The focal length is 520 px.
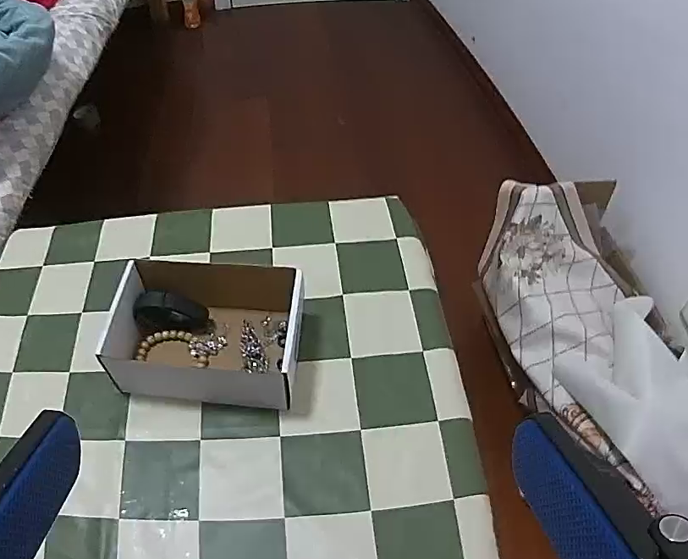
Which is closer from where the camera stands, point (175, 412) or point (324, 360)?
point (175, 412)

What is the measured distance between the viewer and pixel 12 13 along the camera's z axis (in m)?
0.774

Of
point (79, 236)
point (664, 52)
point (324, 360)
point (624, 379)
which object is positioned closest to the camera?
point (324, 360)

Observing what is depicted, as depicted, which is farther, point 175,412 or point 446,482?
point 175,412

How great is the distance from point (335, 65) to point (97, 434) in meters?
1.671

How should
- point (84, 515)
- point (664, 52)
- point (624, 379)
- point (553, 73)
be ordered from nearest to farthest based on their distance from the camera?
1. point (84, 515)
2. point (624, 379)
3. point (664, 52)
4. point (553, 73)

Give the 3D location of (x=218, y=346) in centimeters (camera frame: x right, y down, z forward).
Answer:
(-13.0, 7.1, 53.1)

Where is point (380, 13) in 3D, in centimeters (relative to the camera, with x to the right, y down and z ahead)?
(18.9, -122.6, 219.4)

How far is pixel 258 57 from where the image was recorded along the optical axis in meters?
1.868

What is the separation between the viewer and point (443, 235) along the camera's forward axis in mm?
1283

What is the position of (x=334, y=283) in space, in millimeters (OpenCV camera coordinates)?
(-11, 4, 594)

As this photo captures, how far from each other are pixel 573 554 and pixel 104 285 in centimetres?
59.9

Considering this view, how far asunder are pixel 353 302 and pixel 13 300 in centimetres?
41.9

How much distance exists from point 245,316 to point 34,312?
265 mm

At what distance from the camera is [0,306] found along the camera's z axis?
0.550 meters

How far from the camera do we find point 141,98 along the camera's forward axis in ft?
5.502

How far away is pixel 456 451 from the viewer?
1.537ft

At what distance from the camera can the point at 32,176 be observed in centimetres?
77.7

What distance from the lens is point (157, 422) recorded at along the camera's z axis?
474 millimetres

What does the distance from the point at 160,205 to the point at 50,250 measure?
0.737 meters

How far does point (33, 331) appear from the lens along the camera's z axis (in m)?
0.531

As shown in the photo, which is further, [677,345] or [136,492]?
[677,345]

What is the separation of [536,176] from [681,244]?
0.607 m
